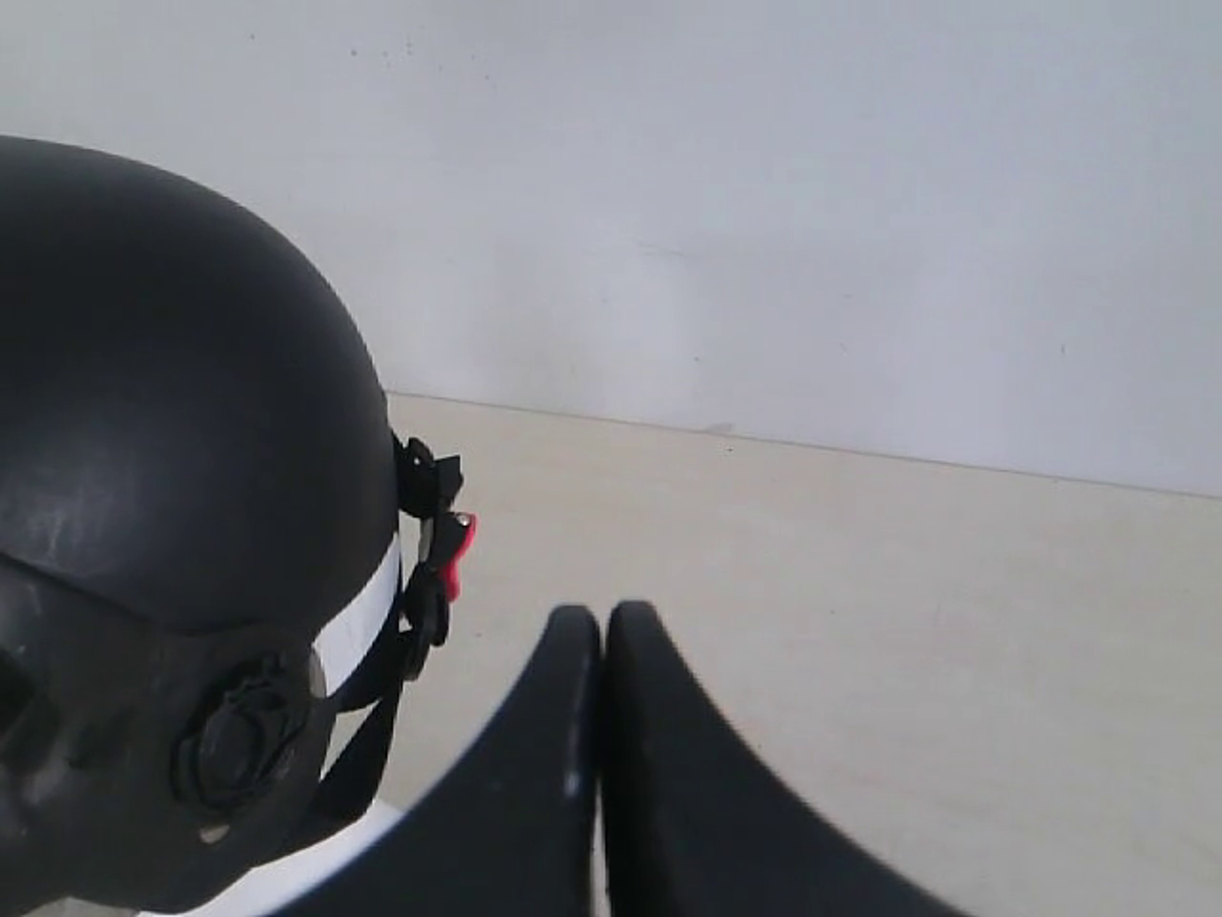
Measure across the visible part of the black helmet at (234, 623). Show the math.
Physical span ≈ 16.2 cm
Edges: (234, 205), (234, 881)
Span in pixels = 881 - 205 = 676 px
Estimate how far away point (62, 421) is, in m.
0.179
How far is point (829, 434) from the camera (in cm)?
66.3
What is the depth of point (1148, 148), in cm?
46.2
